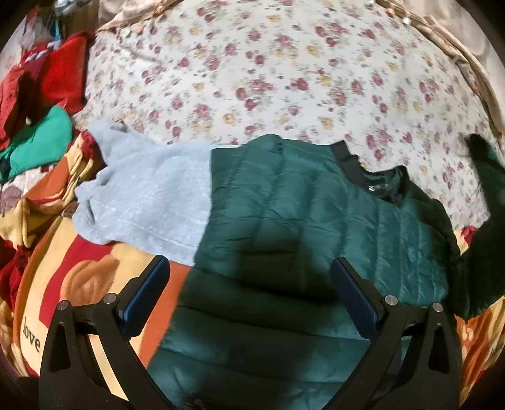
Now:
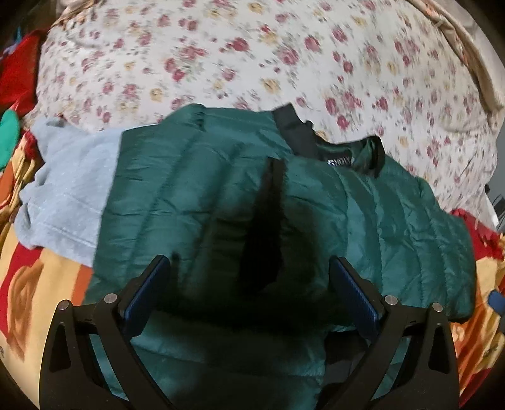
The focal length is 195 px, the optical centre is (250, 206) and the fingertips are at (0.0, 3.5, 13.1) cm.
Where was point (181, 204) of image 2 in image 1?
[284, 213]
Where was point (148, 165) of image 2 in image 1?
[250, 181]
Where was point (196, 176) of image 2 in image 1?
[292, 193]
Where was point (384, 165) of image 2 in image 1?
[408, 190]
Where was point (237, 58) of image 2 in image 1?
[300, 96]
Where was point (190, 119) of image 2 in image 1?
[273, 147]
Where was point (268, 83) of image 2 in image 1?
[324, 120]
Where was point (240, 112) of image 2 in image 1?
[309, 145]
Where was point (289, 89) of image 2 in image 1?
[339, 127]
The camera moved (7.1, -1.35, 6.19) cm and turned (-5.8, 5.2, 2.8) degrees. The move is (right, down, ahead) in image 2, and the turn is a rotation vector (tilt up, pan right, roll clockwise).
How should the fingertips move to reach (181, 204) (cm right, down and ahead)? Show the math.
Match in image 1: (284, 213)
Lens distortion: small
With the camera's turn undone = (284, 213) rotated by (5.8, -5.2, -2.8) degrees = (266, 192)
Parallax in x = 266 − 181 = 85 px
Pixels from centre = 266 − 250 = 16 px
Depth = (focal length × move right − pixels from centre × move ahead) / parallax = (195 × 7.1 − 16 × 6.19) / 85 = (1384.5 − 99.04) / 85 = 1285.46 / 85 = 15.1 cm
Right of the camera ≈ -5.5 cm
Down from the camera ≈ -0.2 cm
Offset = (right, down, depth) − fingertips = (-5.5, -0.2, 15.1) − (0.0, 3.5, 13.1) = (-5.5, -3.7, 2.0) cm
Would the fingertips close on that exact spot? no
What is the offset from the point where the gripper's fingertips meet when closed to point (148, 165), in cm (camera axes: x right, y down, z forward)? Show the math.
Match in image 1: (250, 181)
Lens distortion: too large to triangulate
Depth by eye ≈ 15.7 cm
Right of the camera ≈ -9.2 cm
Down from the camera ≈ -3.8 cm
Offset = (right, down, depth) − fingertips = (-9.2, -3.8, 15.7) − (0.0, 3.5, 13.1) = (-9.2, -7.3, 2.6) cm
Would the fingertips close on that exact spot? no
